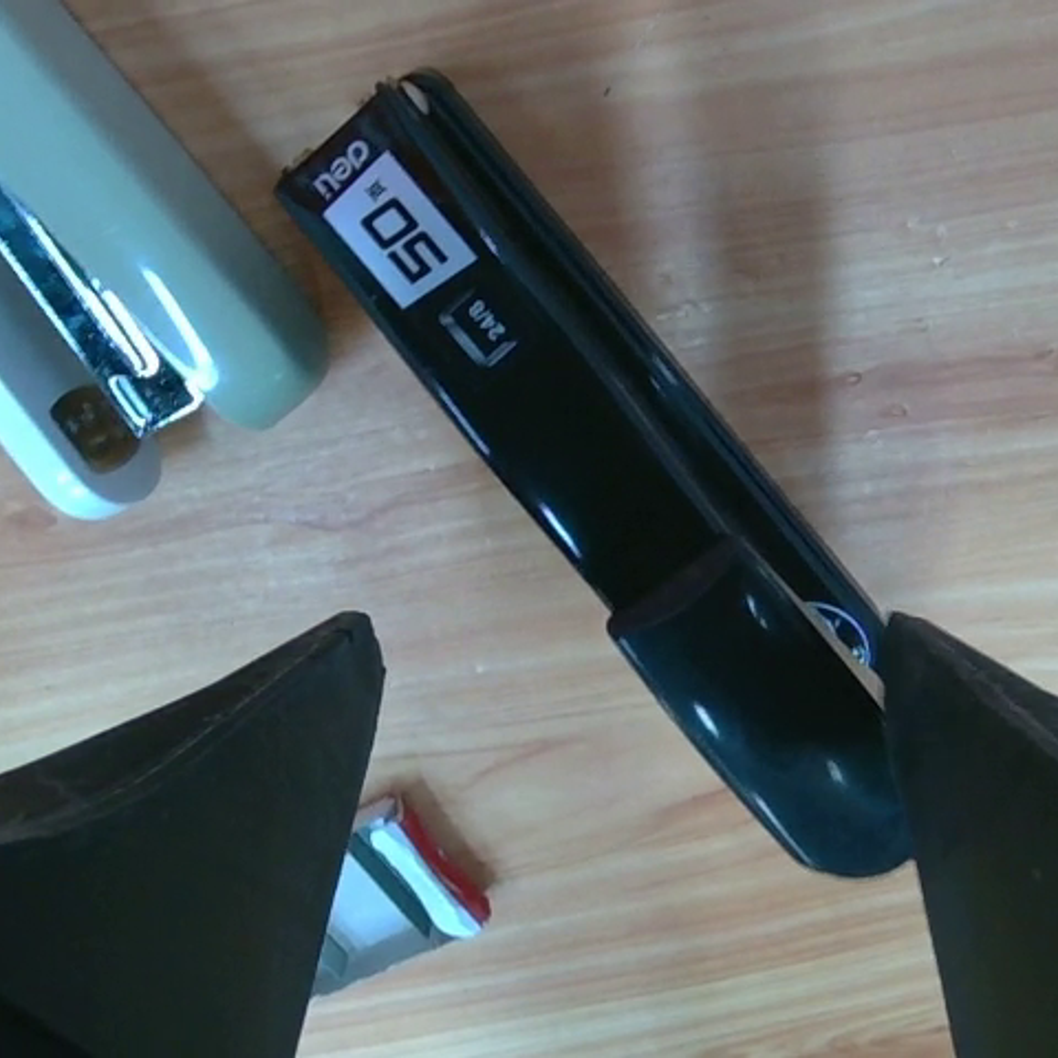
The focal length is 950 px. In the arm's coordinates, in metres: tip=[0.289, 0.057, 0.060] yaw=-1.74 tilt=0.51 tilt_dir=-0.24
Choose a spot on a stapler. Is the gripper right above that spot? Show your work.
Stapler: at (65, 263)
Spot straight below the gripper: (592, 638)
Gap right in the picture ≈ -0.082 m
Gap up in the picture ≈ 0.056 m
Picture right, in the arm's axes = (cos(yaw), sin(yaw)) = (cos(-1.74), sin(-1.74)) = (-0.168, -0.986)
Picture up, in the arm's axes = (-sin(yaw), cos(yaw)) = (0.986, -0.168)
Move = gap right × picture right + gap up × picture up = -0.082 × (-0.168, -0.986) + 0.056 × (0.986, -0.168) = (0.069, 0.071) m
Target = tip + move = (0.289, 0.057) + (0.069, 0.071) = (0.358, 0.128) m
Length of the move = √(0.069² + 0.071²) = 0.099 m
Lined up (within 0.02 m)? 0.099 ≥ 0.02, so no
